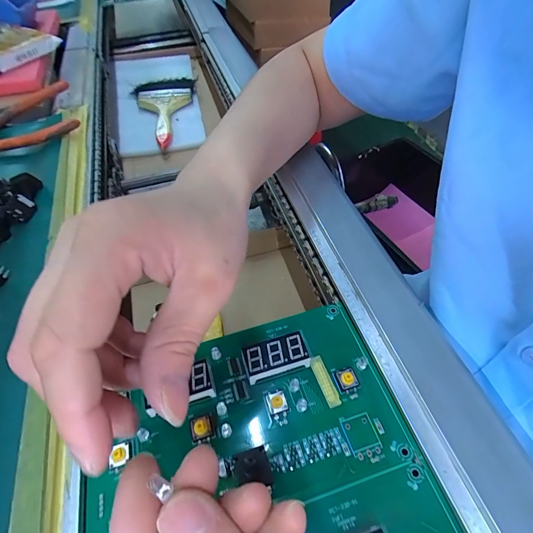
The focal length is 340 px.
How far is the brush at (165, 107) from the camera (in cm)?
57.7
